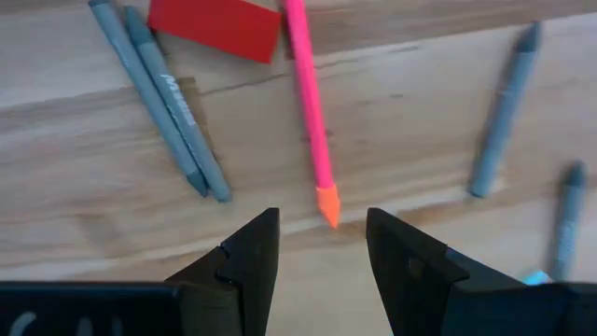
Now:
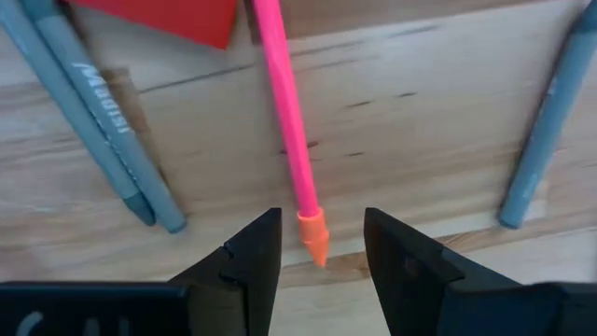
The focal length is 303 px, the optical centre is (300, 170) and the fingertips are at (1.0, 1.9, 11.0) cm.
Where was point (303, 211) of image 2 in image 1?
[321, 184]
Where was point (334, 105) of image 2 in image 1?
[346, 105]
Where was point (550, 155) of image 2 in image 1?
[506, 141]
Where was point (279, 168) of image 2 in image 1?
[304, 152]
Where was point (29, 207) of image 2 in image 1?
[113, 183]
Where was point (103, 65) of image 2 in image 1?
[177, 75]
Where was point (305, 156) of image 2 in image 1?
[325, 142]
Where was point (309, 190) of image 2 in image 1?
[325, 168]
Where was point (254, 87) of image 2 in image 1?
[287, 91]
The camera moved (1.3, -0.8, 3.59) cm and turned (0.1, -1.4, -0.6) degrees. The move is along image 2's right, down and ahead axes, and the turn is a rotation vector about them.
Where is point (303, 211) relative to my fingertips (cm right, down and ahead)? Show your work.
Same point in image 1: (321, 184)
Lens distortion: small
With the camera's turn undone = (321, 184) rotated by (-0.1, 1.4, 0.6) degrees = (328, 185)
Shift in y = 185 − 211 = -26 px
Pixels from centre = 185 − 170 = 15 px
Depth = (focal length × move down − pixels from centre × move ahead) / shift = (303 × (-0.8) − 15 × 3.59) / (-26) = (-242.4 − 53.85) / (-26) = -296.25 / (-26) = 11.4 cm
Right of the camera = (x − centre x) × depth / focal length = (303 − 300) × 11.4 / 303 = 0.1 cm
Down from the camera = (y − centre y) × depth / focal length = (211 − 170) × 11.4 / 303 = 1.5 cm
From the fingertips = (right, down, depth) − fingertips = (0.1, 1.5, 11.4) − (1.0, 1.9, 11.0) = (-0.9, -0.4, 0.4) cm
Between the fingers? maybe
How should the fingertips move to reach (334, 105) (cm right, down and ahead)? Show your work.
Same point in image 1: (346, 105)
Lens distortion: small
With the camera's turn undone = (346, 105) rotated by (-0.1, 1.4, 0.6) degrees = (354, 106)
Shift in x = 354 − 334 = 20 px
Pixels from centre = 354 − 300 = 54 px
Depth = (focal length × move right − pixels from centre × move ahead) / shift = (303 × 1.3 − 54 × 3.59) / 20 = (393.9 − 193.86) / 20 = 200.04 / 20 = 10.0 cm
Right of the camera = (x − centre x) × depth / focal length = (334 − 300) × 10.0 / 303 = 1.1 cm
Down from the camera = (y − centre y) × depth / focal length = (105 − 170) × 10.0 / 303 = -2.1 cm
From the fingertips = (right, down, depth) − fingertips = (1.1, -2.1, 10.0) − (1.0, 1.9, 11.0) = (0.1, -4.0, -1.0) cm
Between the fingers? no
